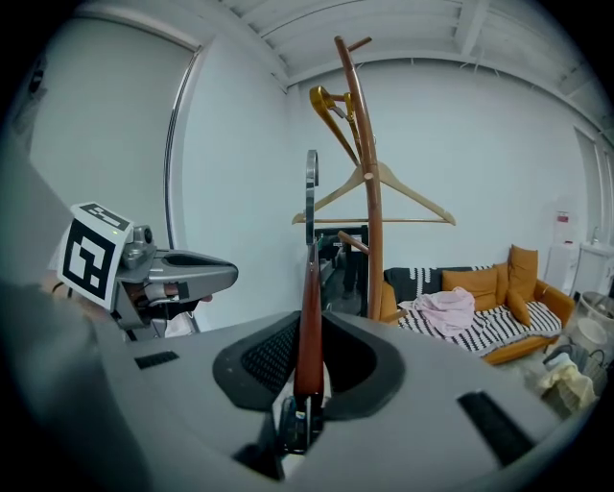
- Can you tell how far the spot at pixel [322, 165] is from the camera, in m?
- 1.309 m
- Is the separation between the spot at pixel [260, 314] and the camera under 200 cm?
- yes
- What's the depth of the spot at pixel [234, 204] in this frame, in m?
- 0.798 m
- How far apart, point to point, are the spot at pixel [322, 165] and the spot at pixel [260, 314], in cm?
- 140.2 cm
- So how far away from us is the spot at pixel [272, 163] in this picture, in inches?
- 44.3 in
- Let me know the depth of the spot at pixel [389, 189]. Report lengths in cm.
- 111.4 cm
